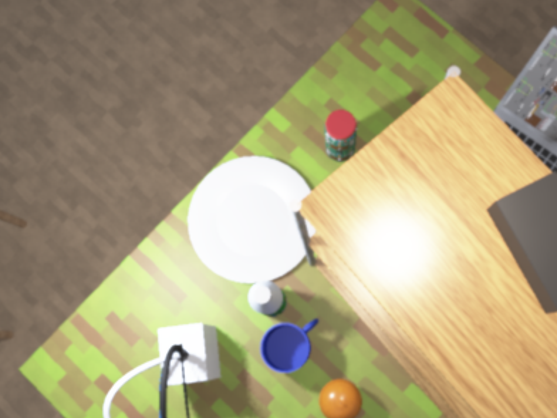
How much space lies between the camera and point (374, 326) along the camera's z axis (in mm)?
1180

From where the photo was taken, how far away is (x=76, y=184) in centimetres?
218.1

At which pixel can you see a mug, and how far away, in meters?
(286, 346), 1.199 meters

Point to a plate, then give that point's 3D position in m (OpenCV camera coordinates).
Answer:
(247, 219), at (-0.062, 0.023, 1.264)

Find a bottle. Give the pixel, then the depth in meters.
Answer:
[267, 299], 1.059 meters

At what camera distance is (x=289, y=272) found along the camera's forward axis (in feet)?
4.052

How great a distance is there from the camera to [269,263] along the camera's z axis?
4.043 feet

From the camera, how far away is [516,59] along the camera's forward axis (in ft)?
6.986

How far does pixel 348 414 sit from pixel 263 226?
1.335 ft

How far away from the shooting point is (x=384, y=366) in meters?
1.175

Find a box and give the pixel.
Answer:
(552, 243)

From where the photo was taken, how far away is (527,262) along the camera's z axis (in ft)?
2.171

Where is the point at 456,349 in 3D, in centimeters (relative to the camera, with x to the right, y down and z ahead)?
(20.4, 16.0, 68.4)

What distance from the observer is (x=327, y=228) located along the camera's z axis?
730mm

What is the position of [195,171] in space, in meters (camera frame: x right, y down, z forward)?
(-0.286, -0.128, 2.150)
